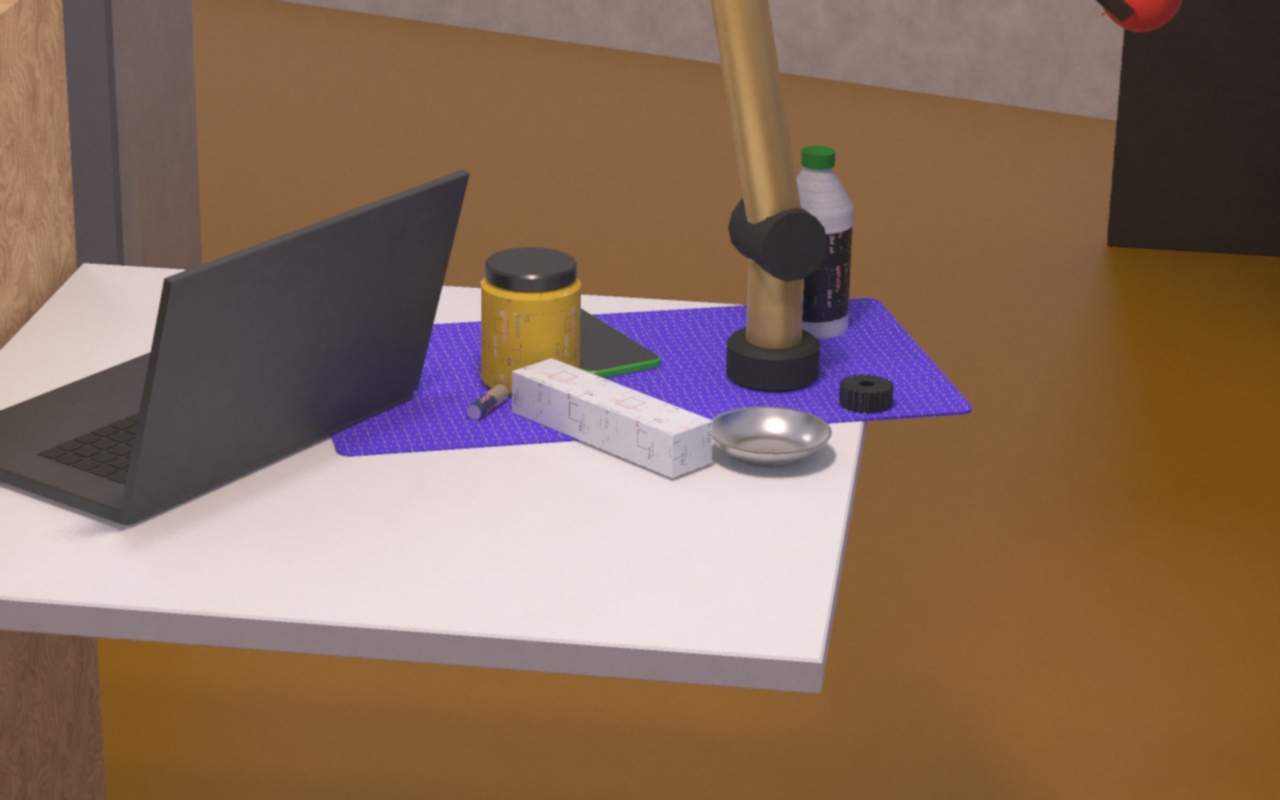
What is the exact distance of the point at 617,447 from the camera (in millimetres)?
2365

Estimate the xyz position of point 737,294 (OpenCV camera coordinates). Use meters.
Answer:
(0.157, -0.170, 4.767)

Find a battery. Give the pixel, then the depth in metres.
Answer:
[487, 402], 2.438 metres

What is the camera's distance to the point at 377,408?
243.6 centimetres

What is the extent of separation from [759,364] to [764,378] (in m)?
0.01

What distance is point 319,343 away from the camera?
2.31 metres

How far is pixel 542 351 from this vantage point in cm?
246.1

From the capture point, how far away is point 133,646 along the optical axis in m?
3.56

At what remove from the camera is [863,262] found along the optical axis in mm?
4925

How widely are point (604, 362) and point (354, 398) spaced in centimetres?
24.8

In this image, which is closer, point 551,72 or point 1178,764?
point 1178,764

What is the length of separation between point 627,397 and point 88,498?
43.9cm

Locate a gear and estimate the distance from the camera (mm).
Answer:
(866, 394), 2456 mm

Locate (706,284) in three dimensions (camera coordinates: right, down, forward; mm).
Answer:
(108, -188, 4809)

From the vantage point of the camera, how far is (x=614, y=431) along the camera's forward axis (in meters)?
2.36

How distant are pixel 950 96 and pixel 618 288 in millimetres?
1341

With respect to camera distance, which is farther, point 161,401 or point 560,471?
point 560,471

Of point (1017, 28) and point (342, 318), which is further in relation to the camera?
point (1017, 28)

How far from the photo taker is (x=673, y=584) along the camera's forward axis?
215.3 cm
